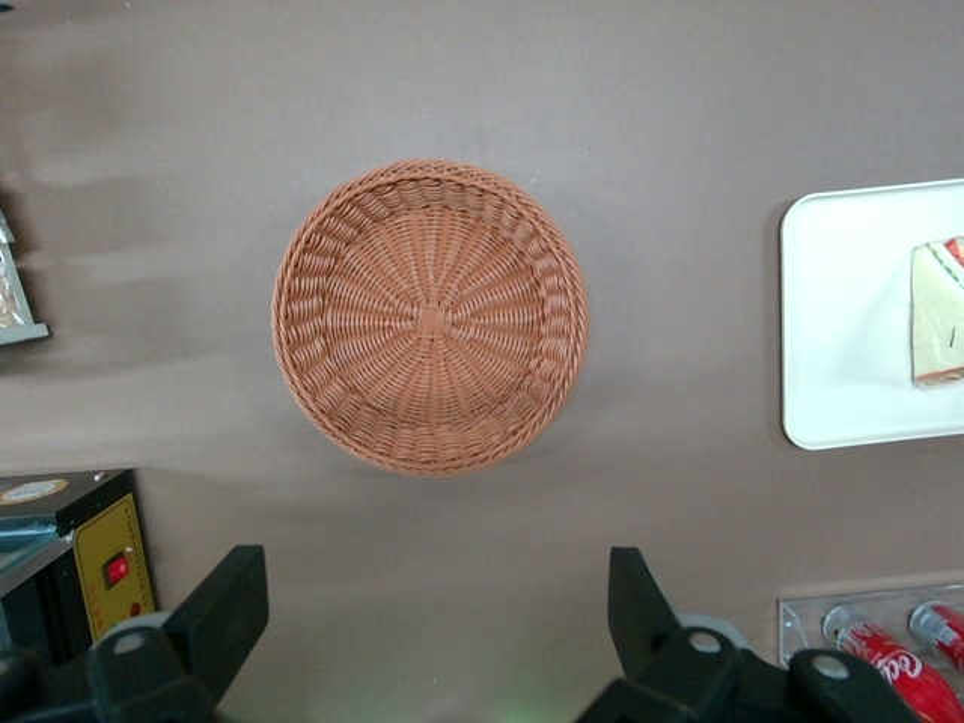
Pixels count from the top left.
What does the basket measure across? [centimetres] approx. 29.0 centimeters
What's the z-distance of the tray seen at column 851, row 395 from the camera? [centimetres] approx. 61.8 centimeters
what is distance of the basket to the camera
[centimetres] approx. 58.4 centimeters
